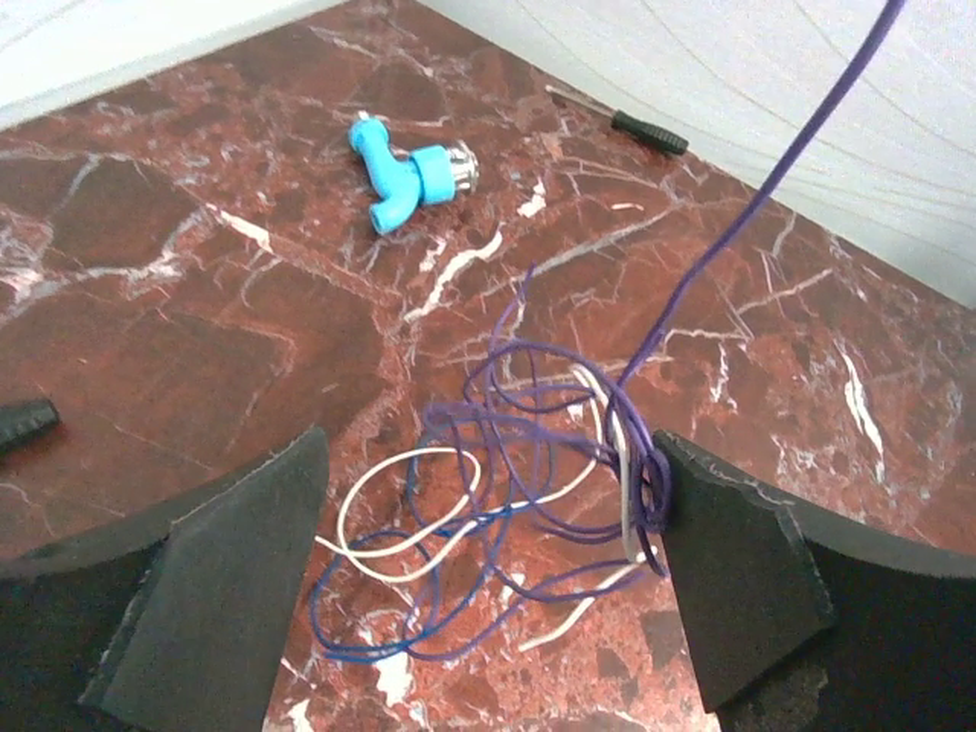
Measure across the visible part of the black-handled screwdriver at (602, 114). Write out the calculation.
Actual size ≈ 14.1 cm
Edges: (548, 92), (686, 149)
Apparent size = √((686 - 548)² + (149 - 92)²) = 149 px
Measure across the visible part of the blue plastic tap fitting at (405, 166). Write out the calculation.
Actual size ≈ 7.0 cm
Edges: (370, 176), (469, 149)
Apparent size = √((469 - 370)² + (176 - 149)²) = 103 px
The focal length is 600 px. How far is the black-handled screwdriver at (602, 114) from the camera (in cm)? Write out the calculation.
Distance from the camera = focal length · actual size / apparent size = 600 · 14.1 / 149 = 56.8 cm
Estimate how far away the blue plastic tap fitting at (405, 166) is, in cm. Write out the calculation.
Distance from the camera = focal length · actual size / apparent size = 600 · 7.0 / 103 = 40.8 cm
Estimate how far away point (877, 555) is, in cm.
7.2
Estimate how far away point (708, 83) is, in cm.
58.7
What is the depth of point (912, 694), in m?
0.061
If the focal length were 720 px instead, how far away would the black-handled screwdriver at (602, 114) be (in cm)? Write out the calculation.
Distance from the camera = focal length · actual size / apparent size = 720 · 14.1 / 149 = 68.1 cm
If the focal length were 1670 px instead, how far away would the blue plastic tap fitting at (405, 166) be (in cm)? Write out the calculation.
Distance from the camera = focal length · actual size / apparent size = 1670 · 7.0 / 103 = 113.5 cm
